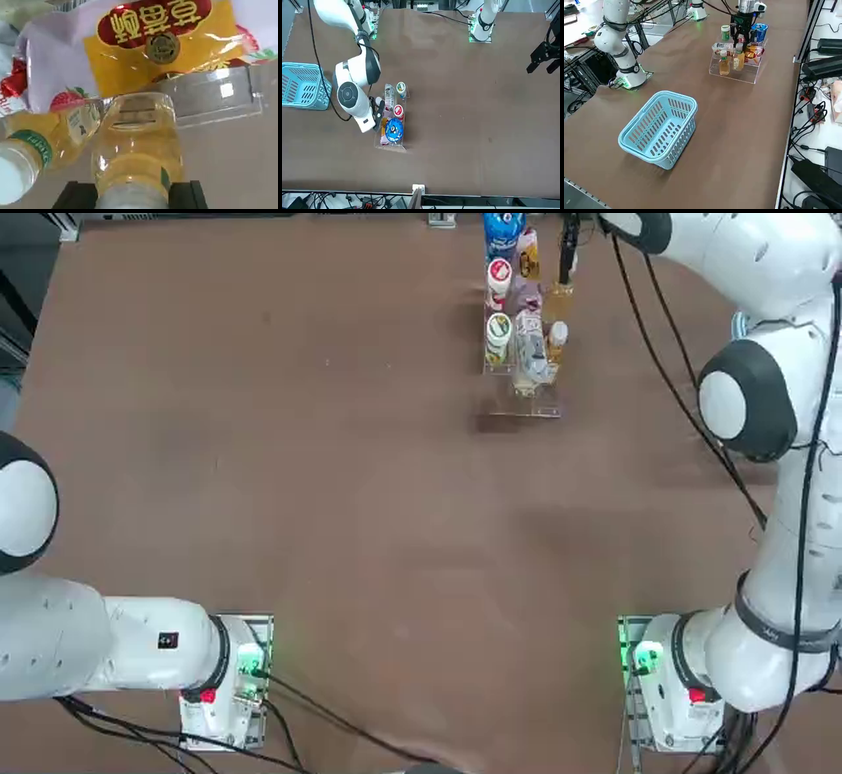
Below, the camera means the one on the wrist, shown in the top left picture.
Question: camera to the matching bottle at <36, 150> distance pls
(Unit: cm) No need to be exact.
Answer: Its depth is about 24 centimetres.

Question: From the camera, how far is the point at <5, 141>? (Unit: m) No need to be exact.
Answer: I'd estimate 0.24 metres.

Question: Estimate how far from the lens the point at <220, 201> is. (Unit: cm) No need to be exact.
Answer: Estimated at 39 centimetres.

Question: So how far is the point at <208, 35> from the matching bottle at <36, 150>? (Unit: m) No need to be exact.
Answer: Somewhere around 0.16 metres.

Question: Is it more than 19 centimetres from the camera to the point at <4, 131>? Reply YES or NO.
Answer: YES

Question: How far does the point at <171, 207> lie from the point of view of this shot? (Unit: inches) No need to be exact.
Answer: That's 5 inches.

